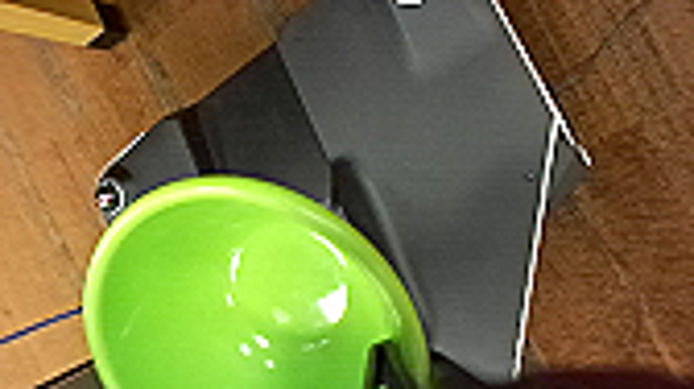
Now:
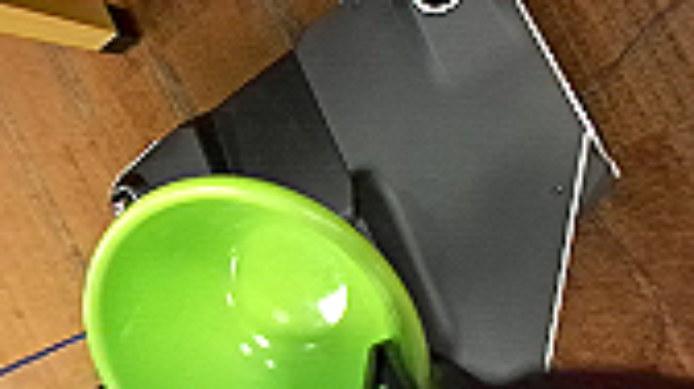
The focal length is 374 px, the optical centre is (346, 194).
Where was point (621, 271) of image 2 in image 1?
[600, 262]
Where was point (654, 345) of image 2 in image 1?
[631, 333]
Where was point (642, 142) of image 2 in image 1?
[619, 135]
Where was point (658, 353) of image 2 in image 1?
[635, 341]
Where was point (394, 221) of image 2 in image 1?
[372, 209]
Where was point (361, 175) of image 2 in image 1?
[340, 166]
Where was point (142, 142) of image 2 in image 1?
[129, 135]
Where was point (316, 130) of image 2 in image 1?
[296, 119]
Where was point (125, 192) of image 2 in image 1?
[110, 184]
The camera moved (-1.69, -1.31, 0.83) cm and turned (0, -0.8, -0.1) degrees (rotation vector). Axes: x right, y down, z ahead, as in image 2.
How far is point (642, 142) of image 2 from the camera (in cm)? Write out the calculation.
Match in image 1: (619, 135)
Lens distortion: small
Corrected for the turn = (619, 135) rotated by (0, 0.8, 0.1) degrees = (627, 135)
Parallax in x = 627 - 642 = -15 px
Pixels from centre = 627 - 346 = 281 px
Depth = (focal length * move right - pixels from centre * move ahead) / parallax = (374 * (-1.69) - 281 * 0.83) / (-15) = (-632.06 - 233.23) / (-15) = -865.29 / (-15) = 57.7 cm
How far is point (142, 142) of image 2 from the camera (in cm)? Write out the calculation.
Match in image 1: (129, 135)
Lens distortion: small
Corrected for the turn = (129, 135) rotated by (0, 0.8, 0.1) degrees = (136, 135)
Parallax in y = 135 - 142 = -7 px, too small to triangulate
Depth by eye: about 93.5 cm
